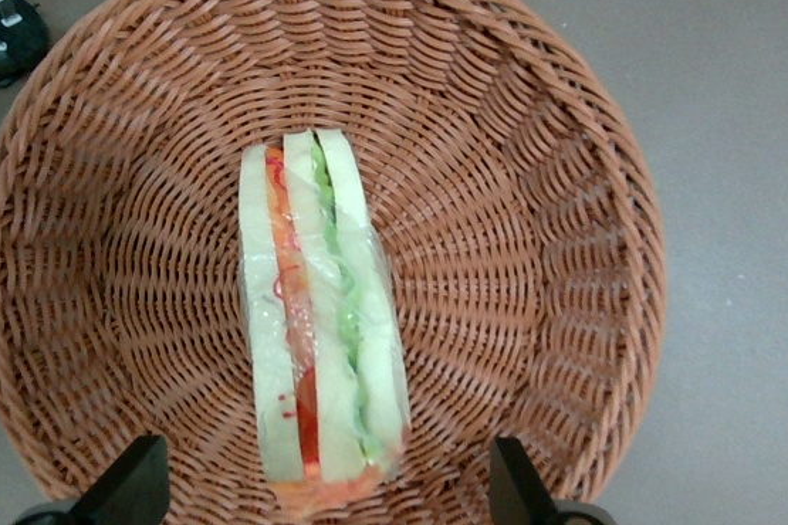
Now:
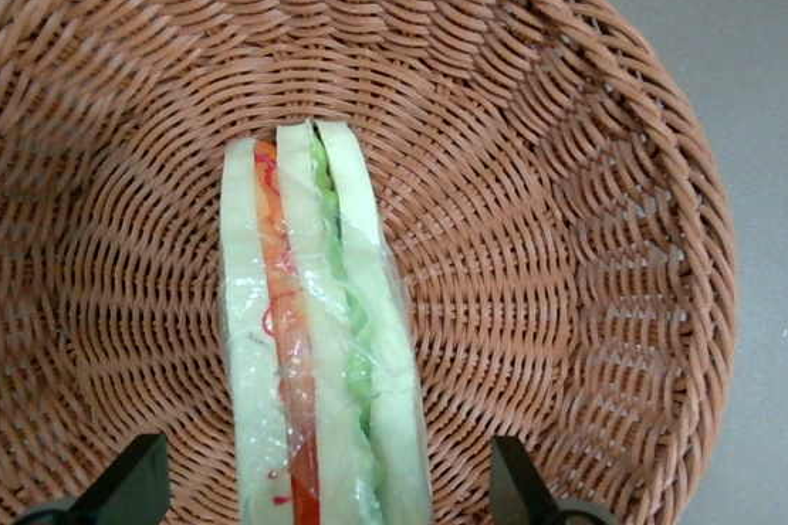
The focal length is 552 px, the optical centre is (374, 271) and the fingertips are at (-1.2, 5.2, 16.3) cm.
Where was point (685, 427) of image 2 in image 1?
[625, 376]
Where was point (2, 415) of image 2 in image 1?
[61, 379]
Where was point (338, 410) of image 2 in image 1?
[331, 350]
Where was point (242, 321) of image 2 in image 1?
[257, 287]
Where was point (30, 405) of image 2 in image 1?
[83, 372]
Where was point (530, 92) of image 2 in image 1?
[493, 101]
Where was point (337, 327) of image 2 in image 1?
[331, 290]
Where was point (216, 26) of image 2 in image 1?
[232, 53]
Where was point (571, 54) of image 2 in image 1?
[522, 69]
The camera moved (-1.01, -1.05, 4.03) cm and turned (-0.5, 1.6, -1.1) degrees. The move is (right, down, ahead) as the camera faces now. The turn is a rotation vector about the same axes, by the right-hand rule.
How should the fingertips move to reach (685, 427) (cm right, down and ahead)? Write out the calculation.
Match in image 1: (625, 376)
Lens distortion: small
With the camera's turn undone = (625, 376) rotated by (0.5, -1.6, 1.1) degrees = (604, 374)
Parallax in x = 604 - 685 = -81 px
Pixels from centre = 604 - 374 = 230 px
Depth = (focal length * move right - pixels from centre * move ahead) / parallax = (552 * (-1.01) - 230 * 4.03) / (-81) = (-557.52 - 926.9) / (-81) = -1484.42 / (-81) = 18.3 cm
Right of the camera = (x - centre x) * depth / focal length = (685 - 374) * 18.3 / 552 = 10.3 cm
Down from the camera = (y - centre y) * depth / focal length = (427 - 271) * 18.3 / 552 = 5.2 cm
Offset = (right, down, depth) - fingertips = (10.3, 5.2, 18.3) - (-1.2, 5.2, 16.3) = (11.5, 0.0, 2.0) cm
Is that point where the fingertips would close? no
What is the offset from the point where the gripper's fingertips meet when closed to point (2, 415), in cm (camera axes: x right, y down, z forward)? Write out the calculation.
Match in image 1: (61, 379)
Lens distortion: small
With the camera's turn undone = (61, 379) rotated by (0.5, -1.6, 1.1) degrees = (39, 369)
Parallax in y = 369 - 415 = -46 px
Pixels from centre = 369 - 271 = 98 px
Depth = (focal length * move down - pixels from centre * move ahead) / parallax = (552 * (-1.05) - 98 * 4.03) / (-46) = (-579.6 - 394.94) / (-46) = -974.54 / (-46) = 21.2 cm
Right of the camera = (x - centre x) * depth / focal length = (2 - 374) * 21.2 / 552 = -14.3 cm
Down from the camera = (y - centre y) * depth / focal length = (415 - 271) * 21.2 / 552 = 5.5 cm
Offset = (right, down, depth) - fingertips = (-14.3, 5.5, 21.2) - (-1.2, 5.2, 16.3) = (-13.1, 0.3, 4.9) cm
Is that point where the fingertips would close? no
